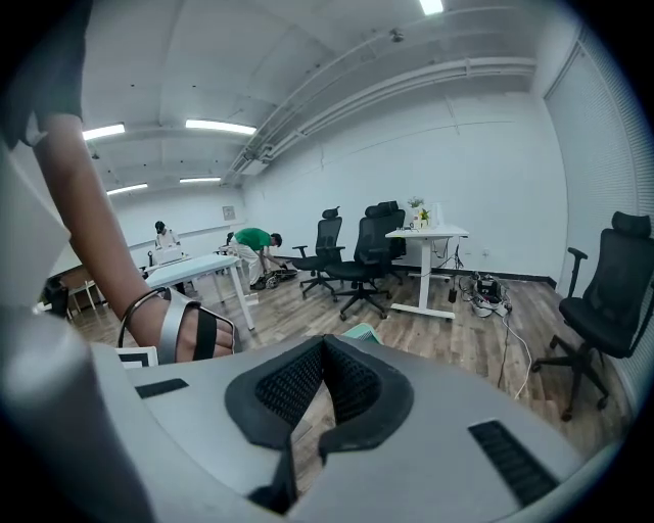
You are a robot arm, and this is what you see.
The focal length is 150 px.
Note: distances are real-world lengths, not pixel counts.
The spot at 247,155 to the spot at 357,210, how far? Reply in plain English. Around 312 centimeters.
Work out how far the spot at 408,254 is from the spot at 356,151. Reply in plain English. Straight line: 201 centimeters.
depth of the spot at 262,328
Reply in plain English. Depth: 141 centimeters.
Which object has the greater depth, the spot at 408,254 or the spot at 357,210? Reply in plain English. the spot at 357,210
